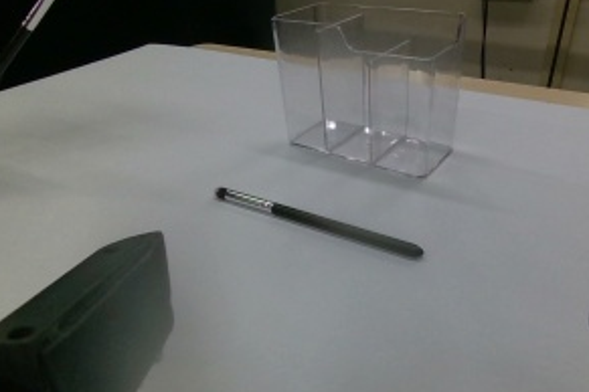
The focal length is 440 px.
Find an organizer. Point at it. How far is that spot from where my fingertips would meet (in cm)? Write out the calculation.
Where the fingertips would meet: at (376, 242), depth: about 11.2 cm
Organizer: at (369, 59), depth: about 28.4 cm
Forward = object depth - fingertip depth = 28.4 - 11.2 = 17.2 cm
Right of the fingertips: about 0.9 cm
Down from the fingertips: about -10.8 cm
Straight-line distance = sqrt(forward^2 + right^2 + down^2) = sqrt(17.2^2 + 0.9^2 + (-10.8)^2) = 20.3 cm
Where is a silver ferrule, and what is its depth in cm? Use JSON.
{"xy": [235, 197], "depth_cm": 30.2}
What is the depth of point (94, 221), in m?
0.29
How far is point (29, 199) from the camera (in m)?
0.32
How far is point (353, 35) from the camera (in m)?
0.33
